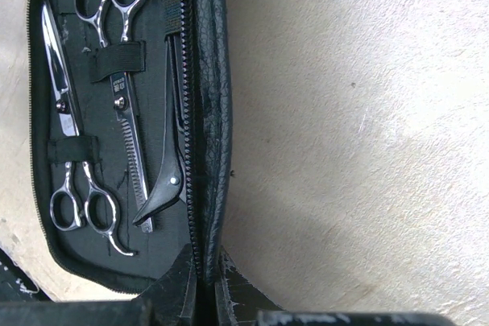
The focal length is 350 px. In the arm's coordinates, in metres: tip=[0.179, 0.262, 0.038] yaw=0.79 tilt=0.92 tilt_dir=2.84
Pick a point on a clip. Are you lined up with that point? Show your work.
Clip: at (167, 179)
Spot straight below the gripper: (237, 245)
Error right in the image ≈ -0.030 m
Error up in the image ≈ 0.033 m
Image right, in the arm's axes = (cos(yaw), sin(yaw)) = (cos(0.79), sin(0.79)) = (0.704, 0.710)
Image up, in the arm's axes = (-sin(yaw), cos(yaw)) = (-0.710, 0.704)
Move = error right · image right + error up · image up = -0.030 · (0.704, 0.710) + 0.033 · (-0.710, 0.704) = (-0.045, 0.002) m
Target = tip + move = (0.179, 0.262) + (-0.045, 0.002) = (0.134, 0.264) m
Distance to move = √((-0.045)² + 0.002²) = 0.045 m
Lined up (within 0.02 m)? 0.045 ≥ 0.02, so no
